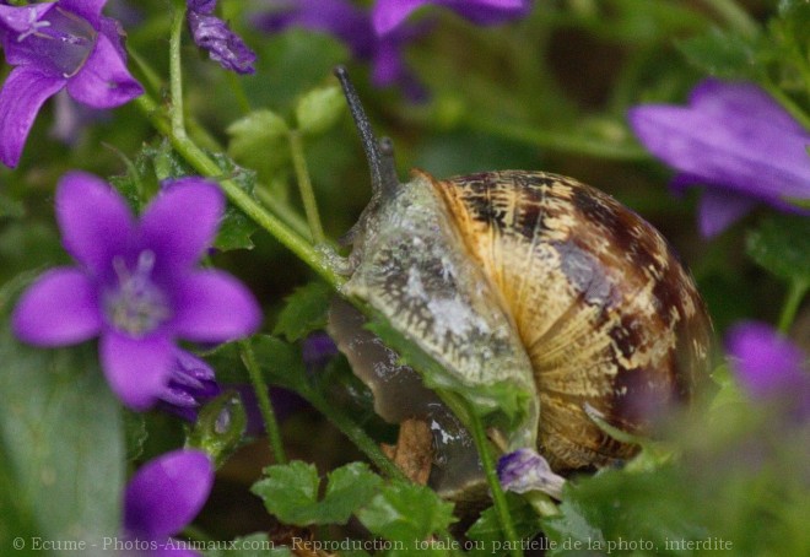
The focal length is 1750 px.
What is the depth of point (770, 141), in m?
0.22
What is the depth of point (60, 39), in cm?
18.2
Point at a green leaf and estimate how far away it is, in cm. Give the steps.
Position in the image: (304, 488)
Edge pixels: (253, 492), (377, 490)
Span in pixels = √((377 − 253)² + (492 − 490)²) = 124 px
Physical span ≈ 1.2 cm
Distance from the camera = focal length × physical span / span in pixels = 1750 × 1.2 / 124 = 16.9 cm
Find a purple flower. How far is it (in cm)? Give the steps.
Position in the image: (135, 282)
Edge pixels: (17, 304), (236, 280)
Span in pixels = √((236 − 17)² + (304 − 280)²) = 220 px
Physical span ≈ 1.9 cm
Distance from the camera = focal length × physical span / span in pixels = 1750 × 1.9 / 220 = 15.1 cm
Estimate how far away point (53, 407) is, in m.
0.16
